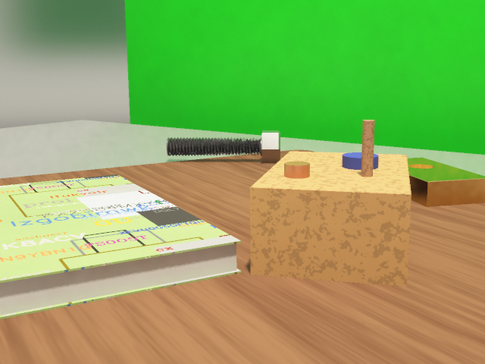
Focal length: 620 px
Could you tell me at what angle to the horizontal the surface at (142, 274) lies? 90 degrees.
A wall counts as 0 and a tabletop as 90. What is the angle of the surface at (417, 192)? 0 degrees.
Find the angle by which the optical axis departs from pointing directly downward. 78 degrees.
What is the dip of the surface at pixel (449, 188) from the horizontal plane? 90 degrees.
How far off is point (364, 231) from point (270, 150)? 13.1 inches.
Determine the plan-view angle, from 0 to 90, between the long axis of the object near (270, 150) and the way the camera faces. 87 degrees.
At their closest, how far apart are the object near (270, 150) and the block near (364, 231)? 8.0 inches.
